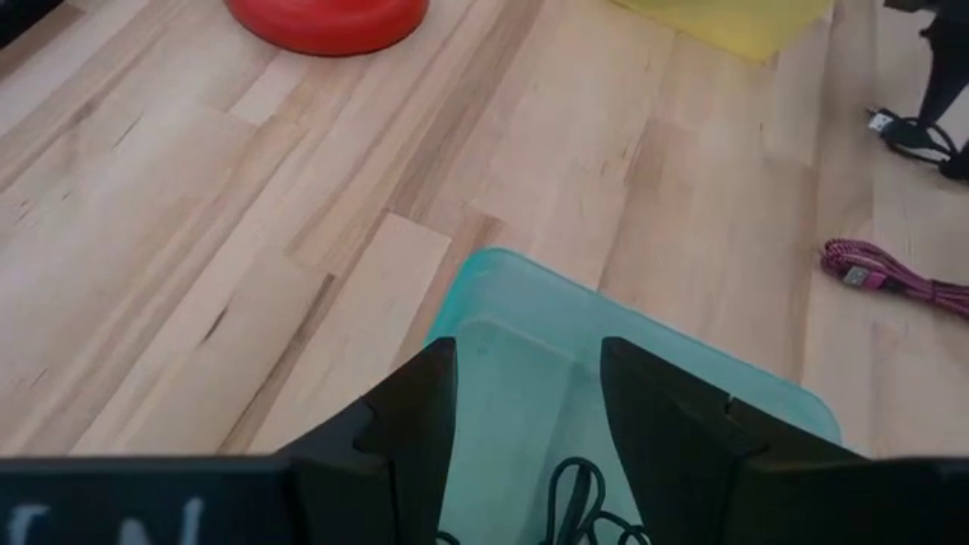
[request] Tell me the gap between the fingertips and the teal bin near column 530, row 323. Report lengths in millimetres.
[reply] 167 mm
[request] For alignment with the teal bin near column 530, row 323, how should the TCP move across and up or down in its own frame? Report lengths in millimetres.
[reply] right 13 mm, down 63 mm
